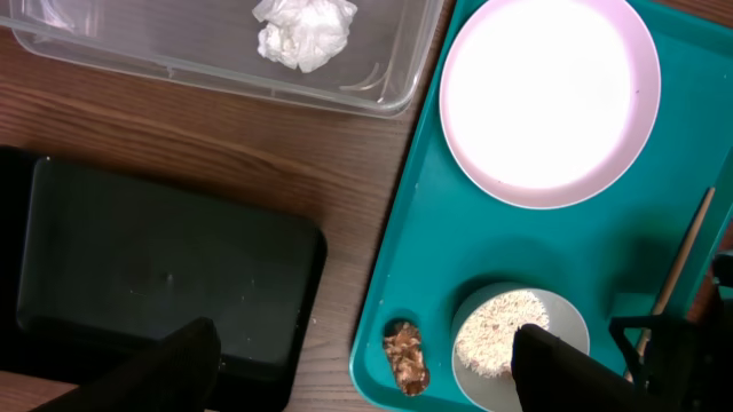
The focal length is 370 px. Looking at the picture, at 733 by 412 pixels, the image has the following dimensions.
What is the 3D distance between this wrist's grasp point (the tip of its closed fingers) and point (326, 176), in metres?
0.247

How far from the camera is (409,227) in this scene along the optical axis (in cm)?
34.2

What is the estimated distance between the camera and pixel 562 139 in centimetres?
33.1

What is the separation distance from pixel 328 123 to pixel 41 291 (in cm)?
30.2

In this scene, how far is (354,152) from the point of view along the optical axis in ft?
1.082

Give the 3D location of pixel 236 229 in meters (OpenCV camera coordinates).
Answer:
(-0.118, 0.020, 0.334)

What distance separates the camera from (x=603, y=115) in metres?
0.329

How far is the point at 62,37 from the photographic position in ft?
0.965

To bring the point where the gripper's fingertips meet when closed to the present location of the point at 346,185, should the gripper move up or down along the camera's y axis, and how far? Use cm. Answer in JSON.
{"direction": "up", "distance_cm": 5.3}

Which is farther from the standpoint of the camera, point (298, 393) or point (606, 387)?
point (298, 393)

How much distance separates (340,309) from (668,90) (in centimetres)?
35.9

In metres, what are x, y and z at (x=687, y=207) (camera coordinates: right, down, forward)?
(0.306, 0.000, 0.352)

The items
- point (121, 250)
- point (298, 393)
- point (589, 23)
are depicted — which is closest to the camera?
point (589, 23)

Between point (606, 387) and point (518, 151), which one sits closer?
point (606, 387)

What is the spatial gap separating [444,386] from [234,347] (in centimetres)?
21.2

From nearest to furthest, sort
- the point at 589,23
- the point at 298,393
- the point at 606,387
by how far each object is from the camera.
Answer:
1. the point at 606,387
2. the point at 589,23
3. the point at 298,393

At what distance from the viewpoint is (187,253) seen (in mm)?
336

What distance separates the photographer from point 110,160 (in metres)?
0.320

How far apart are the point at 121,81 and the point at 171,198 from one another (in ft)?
0.343

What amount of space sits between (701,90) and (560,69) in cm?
13.4

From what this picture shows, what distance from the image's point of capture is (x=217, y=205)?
329mm

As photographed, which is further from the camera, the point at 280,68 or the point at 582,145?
the point at 582,145

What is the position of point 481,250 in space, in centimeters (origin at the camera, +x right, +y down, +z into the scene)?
(10.7, 4.0, 34.9)

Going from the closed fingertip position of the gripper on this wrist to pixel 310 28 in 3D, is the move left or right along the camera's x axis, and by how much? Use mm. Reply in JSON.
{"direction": "left", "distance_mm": 41}

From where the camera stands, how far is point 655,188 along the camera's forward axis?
1.136 ft

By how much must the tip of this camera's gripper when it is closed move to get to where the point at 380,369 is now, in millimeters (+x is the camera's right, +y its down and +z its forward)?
(14, 127, 273)

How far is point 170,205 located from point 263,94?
0.129 m
